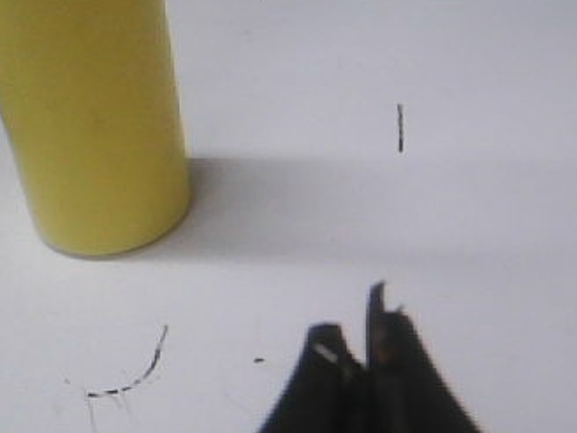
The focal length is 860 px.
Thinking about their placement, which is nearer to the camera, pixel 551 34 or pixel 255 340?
pixel 255 340

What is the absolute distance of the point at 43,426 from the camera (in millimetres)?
280

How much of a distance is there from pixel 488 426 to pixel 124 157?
0.15 m

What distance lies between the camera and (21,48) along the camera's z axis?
0.27m

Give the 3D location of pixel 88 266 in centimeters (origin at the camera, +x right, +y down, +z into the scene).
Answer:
(-7.4, 1.8, 33.3)

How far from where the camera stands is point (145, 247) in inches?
13.33

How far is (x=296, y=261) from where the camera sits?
32.9 cm

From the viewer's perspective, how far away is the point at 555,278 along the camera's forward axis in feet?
1.03

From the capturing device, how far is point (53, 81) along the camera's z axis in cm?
27.9

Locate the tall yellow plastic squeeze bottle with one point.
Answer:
(62, 13)

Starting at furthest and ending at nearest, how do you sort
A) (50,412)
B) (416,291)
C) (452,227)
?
1. (452,227)
2. (416,291)
3. (50,412)

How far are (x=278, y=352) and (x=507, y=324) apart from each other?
7.9cm

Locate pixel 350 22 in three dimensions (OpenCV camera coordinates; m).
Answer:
(0.034, -0.107, 0.468)

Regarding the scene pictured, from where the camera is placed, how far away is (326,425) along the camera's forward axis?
8.7cm

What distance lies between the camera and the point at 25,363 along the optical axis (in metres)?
0.30

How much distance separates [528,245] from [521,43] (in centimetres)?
15.7

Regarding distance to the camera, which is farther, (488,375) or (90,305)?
(90,305)

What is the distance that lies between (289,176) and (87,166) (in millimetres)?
95
